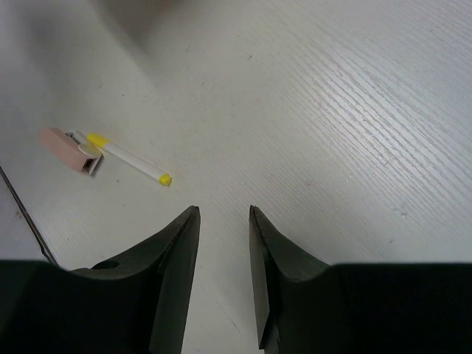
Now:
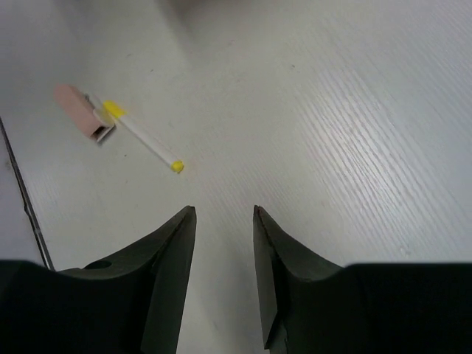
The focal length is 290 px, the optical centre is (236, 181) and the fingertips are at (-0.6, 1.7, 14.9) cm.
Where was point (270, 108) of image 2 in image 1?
[239, 102]
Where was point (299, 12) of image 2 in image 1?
[243, 2]
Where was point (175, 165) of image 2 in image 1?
[163, 179]
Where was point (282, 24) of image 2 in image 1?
[230, 19]
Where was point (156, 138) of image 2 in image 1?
[141, 158]
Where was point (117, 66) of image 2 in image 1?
[92, 98]
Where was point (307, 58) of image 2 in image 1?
[262, 45]
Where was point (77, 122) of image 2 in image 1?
[65, 160]
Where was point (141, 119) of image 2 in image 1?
[124, 143]
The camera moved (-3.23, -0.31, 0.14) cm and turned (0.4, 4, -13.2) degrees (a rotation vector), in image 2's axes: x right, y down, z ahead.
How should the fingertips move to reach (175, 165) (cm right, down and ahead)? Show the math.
In image 1: (163, 179)
Lens distortion: small
Corrected for the turn = (163, 179) rotated by (-0.4, -4, 13.2) degrees = (143, 162)
Shift in x = 143 - 175 = -32 px
Pixels from centre = 143 - 236 = -93 px
Depth = (focal length * move right - pixels from centre * move ahead) / shift = (290 * (-3.23) - (-93) * 0.14) / (-32) = (-936.7 - (-13.02)) / (-32) = -923.68 / (-32) = 28.9 cm
Right of the camera = (x - centre x) * depth / focal length = (175 - 236) * 28.9 / 290 = -6.1 cm
Down from the camera = (y - centre y) * depth / focal length = (165 - 181) * 28.9 / 290 = -1.6 cm
Offset = (right, down, depth) - fingertips = (-6.1, -1.6, 28.9) - (-0.6, 1.7, 14.9) = (-5.5, -3.3, 14.0) cm
If I closed now, would that point be between the fingertips? no
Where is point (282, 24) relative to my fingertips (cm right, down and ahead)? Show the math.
In image 1: (230, 19)
Lens distortion: small
Corrected for the turn = (230, 19) rotated by (-0.4, -4, 13.2) degrees = (247, 22)
Shift in x = 247 - 282 = -35 px
Pixels from centre = 247 - 236 = 11 px
Depth = (focal length * move right - pixels from centre * move ahead) / shift = (290 * (-3.23) - 11 * 0.14) / (-35) = (-936.7 - 1.54) / (-35) = -938.24 / (-35) = 26.8 cm
Right of the camera ~ 4.3 cm
Down from the camera ~ -14.7 cm
Offset = (right, down, depth) - fingertips = (4.3, -14.7, 26.8) - (-0.6, 1.7, 14.9) = (4.9, -16.4, 11.9) cm
If I closed now, would that point be between the fingertips? no
